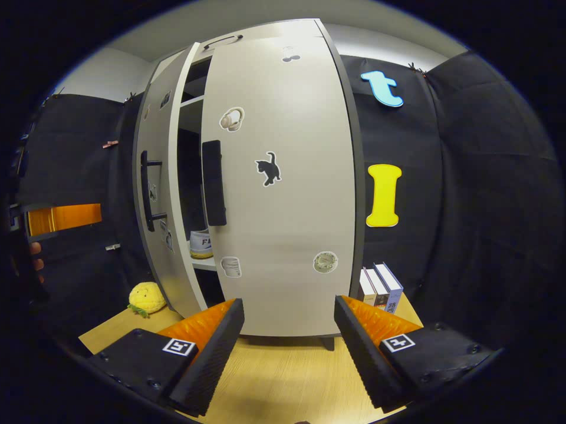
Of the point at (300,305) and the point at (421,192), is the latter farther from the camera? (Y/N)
Y
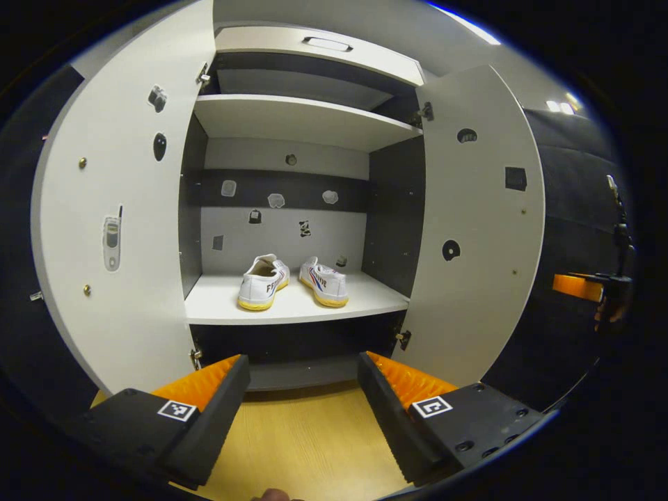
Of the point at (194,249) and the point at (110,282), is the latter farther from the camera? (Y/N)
N
